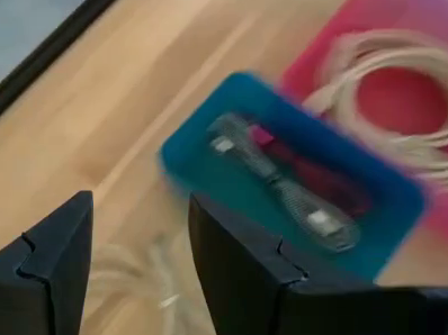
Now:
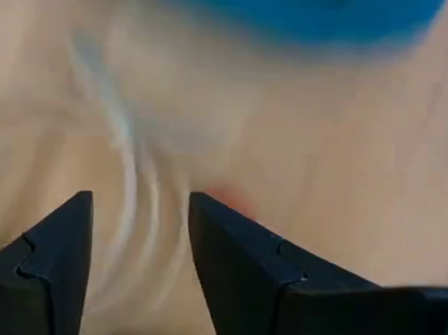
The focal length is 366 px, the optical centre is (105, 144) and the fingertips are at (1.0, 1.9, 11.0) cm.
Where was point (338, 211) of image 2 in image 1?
out of view
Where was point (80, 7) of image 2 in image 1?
[162, 215]
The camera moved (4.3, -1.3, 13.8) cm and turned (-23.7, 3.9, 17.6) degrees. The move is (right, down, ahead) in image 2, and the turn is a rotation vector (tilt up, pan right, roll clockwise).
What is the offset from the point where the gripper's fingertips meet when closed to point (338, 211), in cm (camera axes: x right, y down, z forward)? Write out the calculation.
Same point in image 1: out of view, so can't triangulate
Depth ≈ 21.6 cm
Right of the camera ≈ 13.9 cm
Down from the camera ≈ 4.1 cm
Offset = (right, down, depth) − fingertips = (13.9, 4.1, 21.6) − (1.0, 1.9, 11.0) = (12.9, 2.2, 10.6) cm
Between the fingers? no
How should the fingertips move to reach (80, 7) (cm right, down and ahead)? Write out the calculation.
Same point in image 1: (162, 215)
Lens distortion: small
With the camera's turn undone = (162, 215) rotated by (23.7, -3.9, -17.6) degrees = (133, 47)
Parallax in x = 133 − 80 = 53 px
Pixels from centre = 133 − 105 = 28 px
Depth = (focal length × move right − pixels from centre × move ahead) ÷ parallax = (366 × 4.3 − 28 × 13.8) ÷ 53 = (1573.8 − 386.4) ÷ 53 = 1187.4 ÷ 53 = 22.4 cm
Right of the camera = (x − centre x) × depth ÷ focal length = (80 − 105) × 22.4 ÷ 366 = -1.5 cm
Down from the camera = (y − centre y) × depth ÷ focal length = (7 − 144) × 22.4 ÷ 366 = -8.4 cm
Offset = (right, down, depth) − fingertips = (-1.5, -8.4, 22.4) − (1.0, 1.9, 11.0) = (-2.5, -10.3, 11.4) cm
Between the fingers? no
